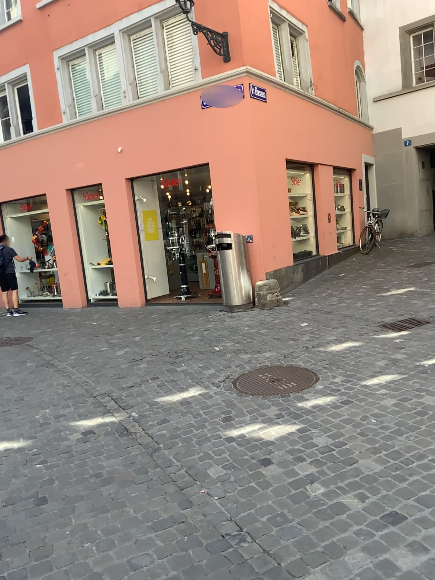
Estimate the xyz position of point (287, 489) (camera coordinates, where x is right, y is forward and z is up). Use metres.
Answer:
(0.36, 2.50, -1.04)

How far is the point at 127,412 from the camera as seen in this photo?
12.8 ft

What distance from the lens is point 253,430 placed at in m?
3.28

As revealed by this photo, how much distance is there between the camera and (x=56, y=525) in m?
2.38

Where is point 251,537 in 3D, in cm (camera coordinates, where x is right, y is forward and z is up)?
(15, 216, -111)

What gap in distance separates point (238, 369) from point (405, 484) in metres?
2.46

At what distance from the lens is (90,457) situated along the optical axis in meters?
3.12

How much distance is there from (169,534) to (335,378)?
2.19 m

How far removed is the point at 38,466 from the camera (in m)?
3.05

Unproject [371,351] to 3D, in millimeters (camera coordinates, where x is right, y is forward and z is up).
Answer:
(1452, 4574, -596)

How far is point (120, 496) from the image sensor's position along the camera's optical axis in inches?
103

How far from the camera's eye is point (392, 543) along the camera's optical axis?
2002 millimetres

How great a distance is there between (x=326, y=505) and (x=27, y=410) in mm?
2860

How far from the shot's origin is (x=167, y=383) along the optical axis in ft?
14.9

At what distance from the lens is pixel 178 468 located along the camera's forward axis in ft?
9.39

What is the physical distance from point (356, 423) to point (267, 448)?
61 centimetres
